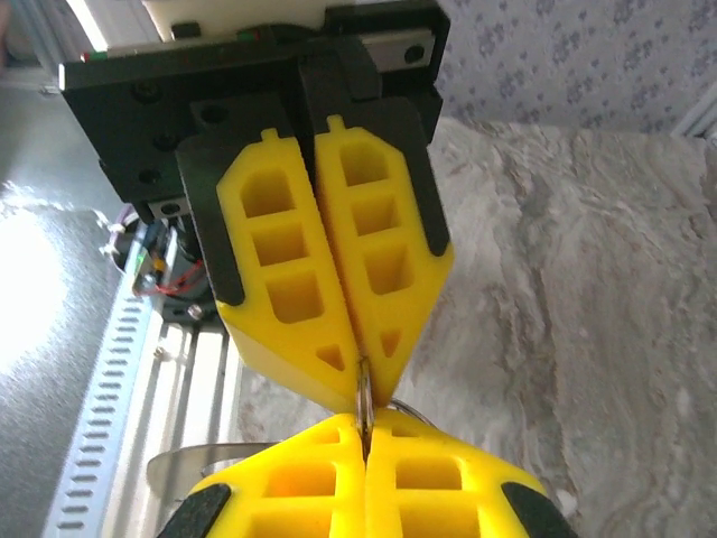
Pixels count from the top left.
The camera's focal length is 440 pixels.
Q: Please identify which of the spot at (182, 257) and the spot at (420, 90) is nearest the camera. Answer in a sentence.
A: Comparing the spot at (182, 257) and the spot at (420, 90), the smaller distance from the camera belongs to the spot at (420, 90).
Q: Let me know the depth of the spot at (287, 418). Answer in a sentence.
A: Looking through the camera, the spot at (287, 418) is about 39.0 centimetres away.
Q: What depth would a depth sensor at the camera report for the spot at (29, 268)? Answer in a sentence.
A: The spot at (29, 268) lies at roughly 44.0 centimetres from the camera.
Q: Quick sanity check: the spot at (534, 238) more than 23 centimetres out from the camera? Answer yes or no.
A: Yes
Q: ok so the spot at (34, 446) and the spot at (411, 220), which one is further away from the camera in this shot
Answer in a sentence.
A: Of the two, the spot at (34, 446) and the spot at (411, 220), the farther is the spot at (34, 446).
